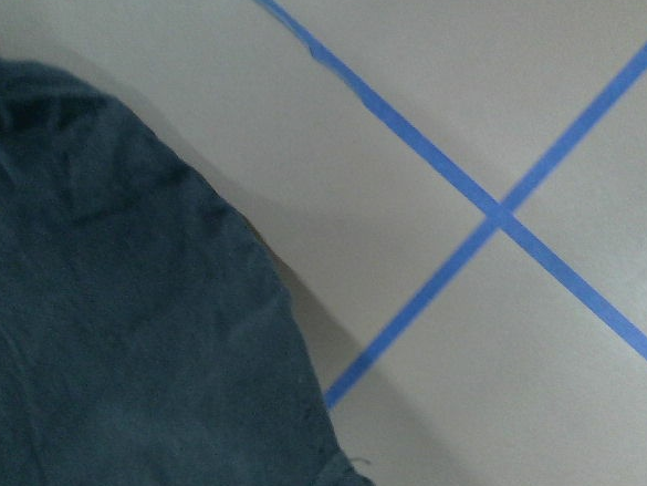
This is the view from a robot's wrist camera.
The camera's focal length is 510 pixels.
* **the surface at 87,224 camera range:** 30cm
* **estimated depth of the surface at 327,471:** 19cm
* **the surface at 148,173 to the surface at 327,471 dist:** 20cm
